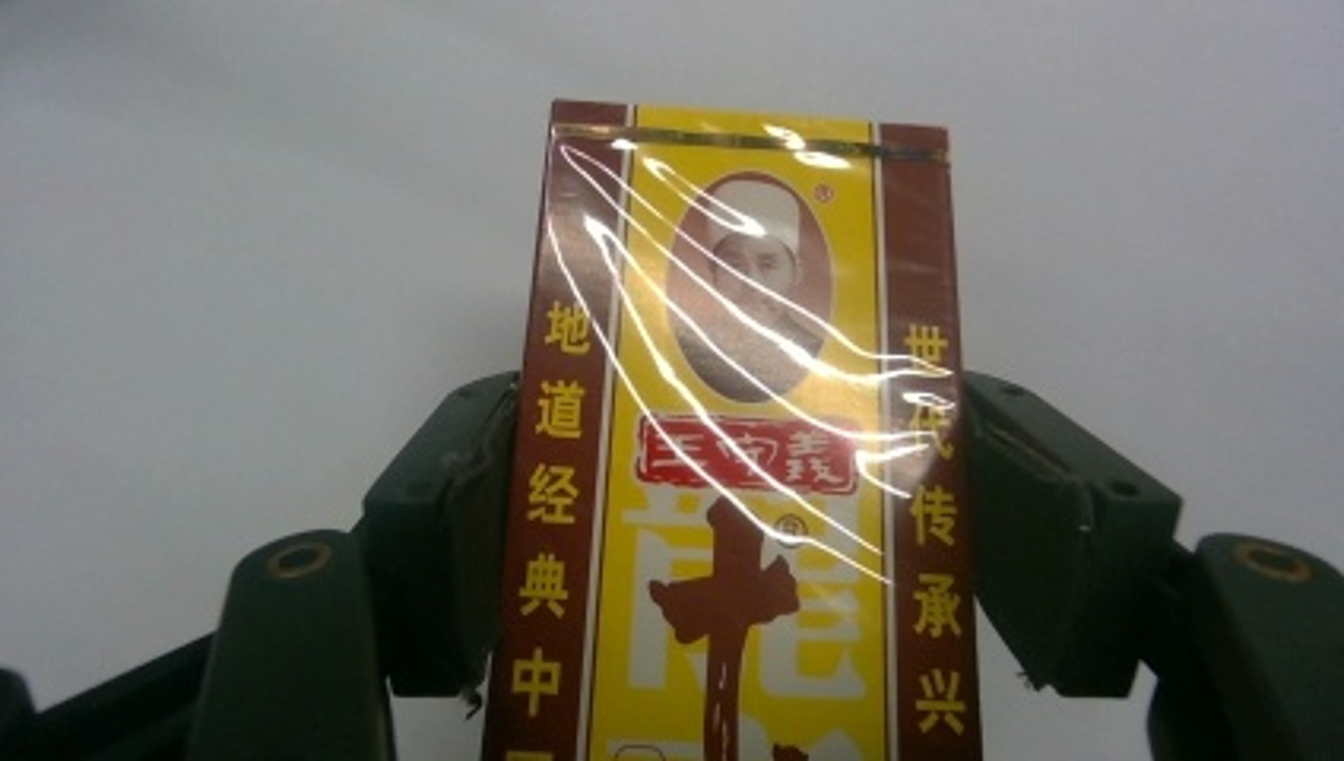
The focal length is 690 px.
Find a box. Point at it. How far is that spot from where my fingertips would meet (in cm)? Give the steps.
Where the fingertips would meet: at (725, 419), depth ~ 11.2 cm
Box: at (740, 610), depth ~ 8.1 cm
Ahead = object depth - fingertip depth = 8.1 - 11.2 = -3.1 cm
Right of the fingertips ~ -0.1 cm
Down from the fingertips ~ 2.1 cm
Total distance = sqrt(ahead**2 + right**2 + down**2) = sqrt((-3.1)**2 + (-0.1)**2 + 2.1**2) = 3.7 cm
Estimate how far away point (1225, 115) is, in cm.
19.9
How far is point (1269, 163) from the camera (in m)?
0.192
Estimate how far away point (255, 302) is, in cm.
17.1
